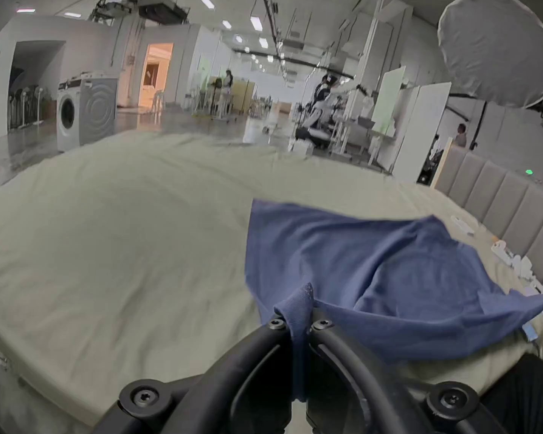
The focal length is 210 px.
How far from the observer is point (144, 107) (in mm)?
5594

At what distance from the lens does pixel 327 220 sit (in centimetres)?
45.3

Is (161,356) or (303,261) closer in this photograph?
(161,356)

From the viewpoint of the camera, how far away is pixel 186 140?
91.2cm

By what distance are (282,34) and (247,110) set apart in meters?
3.16

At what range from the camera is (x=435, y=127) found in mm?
2164

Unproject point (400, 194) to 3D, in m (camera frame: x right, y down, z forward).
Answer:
(0.569, -0.101, 0.838)

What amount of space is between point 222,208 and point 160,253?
0.18 meters

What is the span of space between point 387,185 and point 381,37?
6.25m

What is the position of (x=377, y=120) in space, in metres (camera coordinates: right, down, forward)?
(2.095, -1.976, 3.724)

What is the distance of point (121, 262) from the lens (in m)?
0.26

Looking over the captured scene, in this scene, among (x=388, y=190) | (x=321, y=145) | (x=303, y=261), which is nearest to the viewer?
(x=303, y=261)

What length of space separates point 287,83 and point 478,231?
24.773 feet

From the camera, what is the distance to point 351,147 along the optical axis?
521.4 cm

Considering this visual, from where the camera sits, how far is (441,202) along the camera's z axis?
2.983ft

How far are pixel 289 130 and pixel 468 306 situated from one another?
18.206 feet

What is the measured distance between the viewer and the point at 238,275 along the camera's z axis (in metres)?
0.29

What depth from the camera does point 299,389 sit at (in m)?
0.08

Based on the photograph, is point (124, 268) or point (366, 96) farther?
point (366, 96)

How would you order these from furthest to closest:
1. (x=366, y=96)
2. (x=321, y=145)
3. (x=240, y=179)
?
(x=366, y=96) → (x=321, y=145) → (x=240, y=179)

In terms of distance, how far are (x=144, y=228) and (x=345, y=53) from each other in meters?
8.12

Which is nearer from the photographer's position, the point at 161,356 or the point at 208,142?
the point at 161,356

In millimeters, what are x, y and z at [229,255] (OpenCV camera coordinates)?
(-66, 59, 326)
